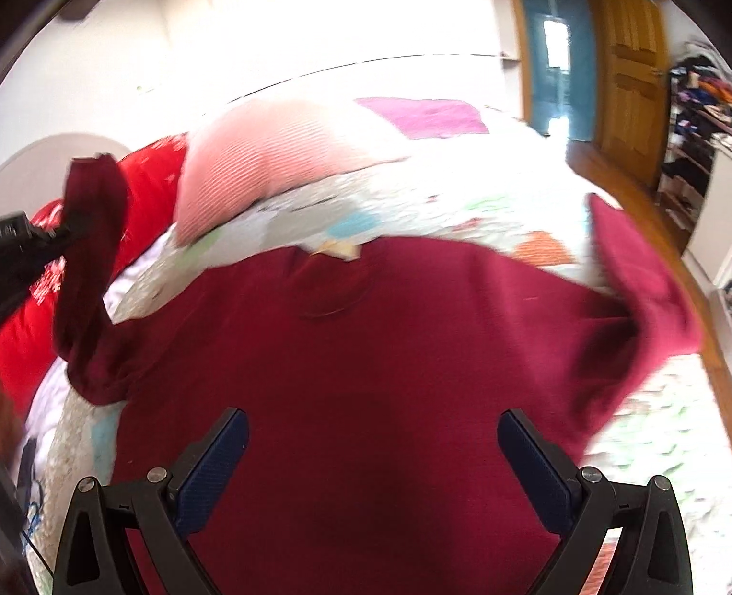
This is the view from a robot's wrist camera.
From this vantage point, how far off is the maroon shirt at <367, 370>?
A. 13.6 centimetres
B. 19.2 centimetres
B
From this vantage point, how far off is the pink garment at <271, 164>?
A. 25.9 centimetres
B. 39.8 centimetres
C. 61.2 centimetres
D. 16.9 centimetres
B
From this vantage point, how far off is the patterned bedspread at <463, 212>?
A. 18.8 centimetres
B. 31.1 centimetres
B
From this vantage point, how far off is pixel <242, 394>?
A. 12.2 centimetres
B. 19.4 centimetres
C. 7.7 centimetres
B
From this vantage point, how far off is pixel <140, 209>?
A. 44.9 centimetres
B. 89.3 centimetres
A
